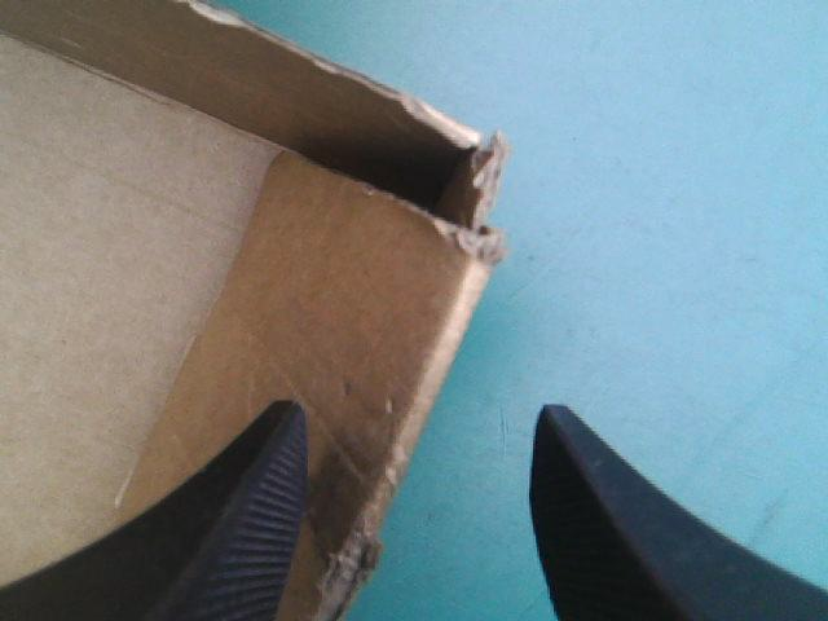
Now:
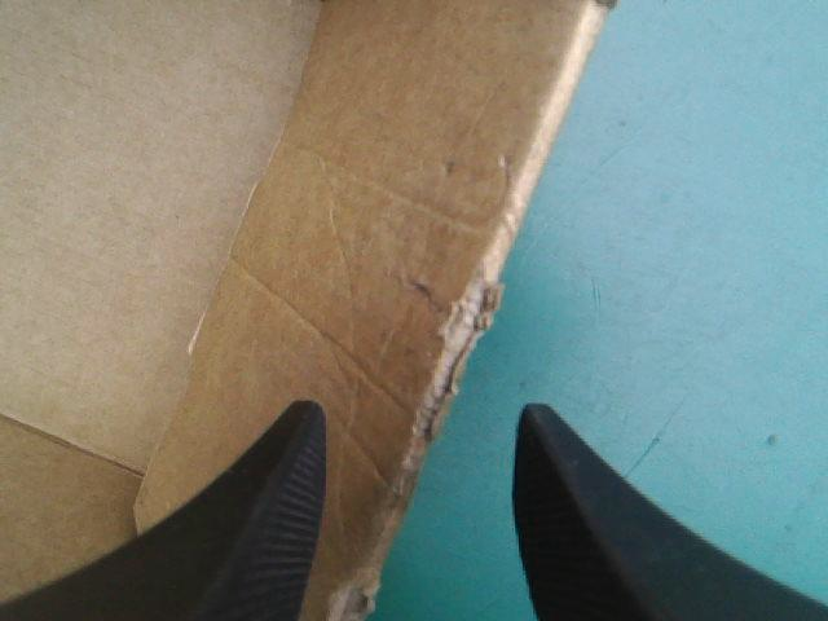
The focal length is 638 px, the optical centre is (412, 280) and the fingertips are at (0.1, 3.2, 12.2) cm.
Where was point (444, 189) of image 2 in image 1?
[340, 412]
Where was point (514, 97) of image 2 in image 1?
[404, 338]
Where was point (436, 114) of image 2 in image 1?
[343, 324]
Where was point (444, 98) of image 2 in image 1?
[351, 310]
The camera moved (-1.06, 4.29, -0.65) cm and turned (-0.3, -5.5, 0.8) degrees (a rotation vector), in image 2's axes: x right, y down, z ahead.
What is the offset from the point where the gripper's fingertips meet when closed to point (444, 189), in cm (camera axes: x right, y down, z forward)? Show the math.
Match in image 1: (340, 412)
Lens distortion: small
Corrected for the turn = (340, 412) rotated by (0.3, 5.5, -0.8) degrees = (403, 408)
Shift in y = 408 − 189 = 219 px
Pixels from centre = 408 − 280 = 128 px
Depth = (focal length × move down − pixels from centre × move ahead) ÷ shift = (638 × 4.29 − 128 × (-0.65)) ÷ 219 = (2737.02 − (-83.2)) ÷ 219 = 2820.22 ÷ 219 = 12.9 cm
Right of the camera = (x − centre x) × depth ÷ focal length = (444 − 412) × 12.9 ÷ 638 = 0.6 cm
Down from the camera = (y − centre y) × depth ÷ focal length = (189 − 280) × 12.9 ÷ 638 = -1.8 cm
Offset = (right, down, depth) − fingertips = (0.6, -1.8, 12.9) − (0.1, 3.2, 12.2) = (0.5, -5.0, 0.7) cm
Would closing now pinch that exact spot? no
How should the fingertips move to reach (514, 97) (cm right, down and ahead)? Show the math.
Match in image 1: (404, 338)
Lens distortion: small
Corrected for the turn = (404, 338) rotated by (0.3, 5.5, -0.8) degrees = (466, 335)
Shift in y = 335 − 97 = 238 px
Pixels from centre = 335 − 280 = 55 px
Depth = (focal length × move down − pixels from centre × move ahead) ÷ shift = (638 × 4.29 − 55 × (-0.65)) ÷ 238 = (2737.02 − (-35.75)) ÷ 238 = 2772.77 ÷ 238 = 11.7 cm
Right of the camera = (x − centre x) × depth ÷ focal length = (514 − 412) × 11.7 ÷ 638 = 1.9 cm
Down from the camera = (y − centre y) × depth ÷ focal length = (97 − 280) × 11.7 ÷ 638 = -3.4 cm
Offset = (right, down, depth) − fingertips = (1.9, -3.4, 11.7) − (0.1, 3.2, 12.2) = (1.8, -6.6, -0.5) cm
Would closing now pinch that exact spot? no
